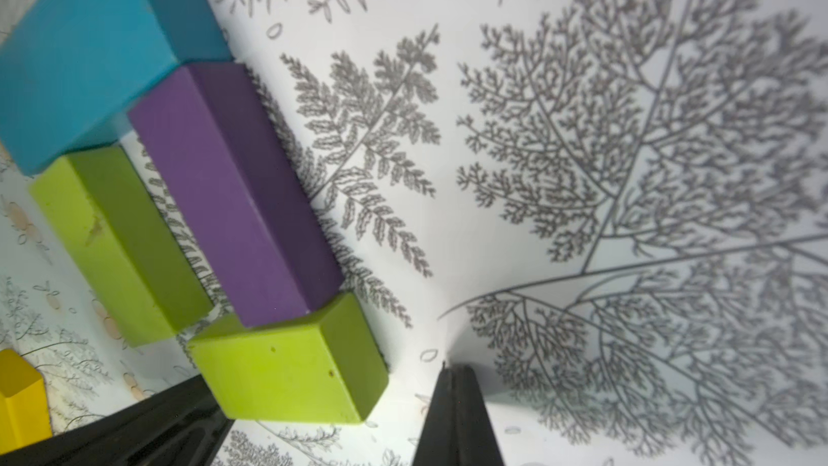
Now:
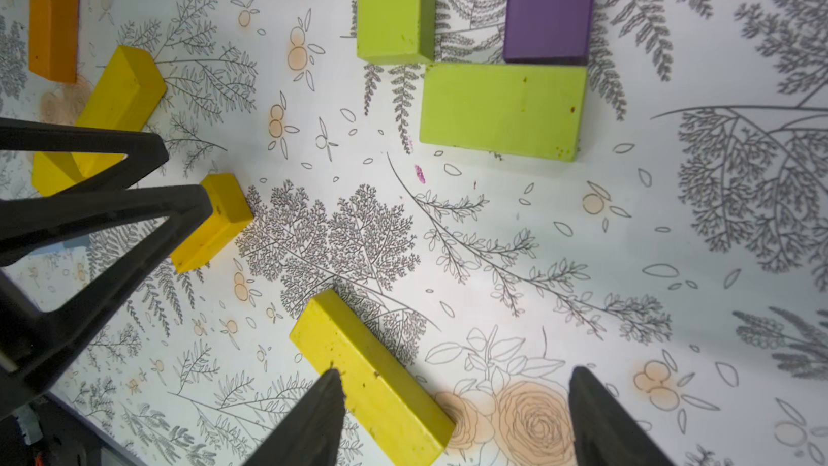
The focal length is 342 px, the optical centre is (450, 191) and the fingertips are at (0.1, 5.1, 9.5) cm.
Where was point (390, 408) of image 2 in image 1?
out of view
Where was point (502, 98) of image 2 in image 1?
[266, 369]
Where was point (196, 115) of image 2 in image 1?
[77, 394]
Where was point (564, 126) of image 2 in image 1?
[334, 391]
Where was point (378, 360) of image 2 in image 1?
out of view
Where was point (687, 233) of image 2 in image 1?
[539, 430]
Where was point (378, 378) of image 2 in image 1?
out of view
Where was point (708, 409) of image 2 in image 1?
out of view
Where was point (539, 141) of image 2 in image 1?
[322, 409]
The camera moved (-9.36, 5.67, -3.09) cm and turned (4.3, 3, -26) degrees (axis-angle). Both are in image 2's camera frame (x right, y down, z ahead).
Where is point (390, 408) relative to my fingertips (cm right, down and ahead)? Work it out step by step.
Match in image 1: out of view, so can't triangulate
Depth ~ 15.5 cm
Right of the camera ~ -2.7 cm
Down from the camera ~ 9.2 cm
From the fingertips = (right, down, depth) - fingertips = (-2.7, 9.2, 15.5) - (0.1, 5.1, 9.5) = (-2.8, 4.1, 6.0) cm
Between the fingers? no
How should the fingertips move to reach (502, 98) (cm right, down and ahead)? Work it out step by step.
Match in image 1: (266, 369)
Lens distortion: small
With the camera's turn undone = (266, 369) rotated by (-4.3, -3, 26) degrees = (165, 297)
Disparity in x = 165 - 502 = -337 px
Pixels from centre = 165 - 450 = -285 px
Depth = (focal length * move right - pixels from centre * move ahead) / disparity = (342 * (-9.36) - (-285) * (-3.09)) / (-337) = (-3201.12 - 880.65) / (-337) = -4081.77 / (-337) = 12.1 cm
Right of the camera ~ 1.8 cm
Down from the camera ~ -3.1 cm
From the fingertips = (right, down, depth) - fingertips = (1.8, -3.1, 12.1) - (0.1, 5.1, 9.5) = (1.7, -8.2, 2.6) cm
Between the fingers? no
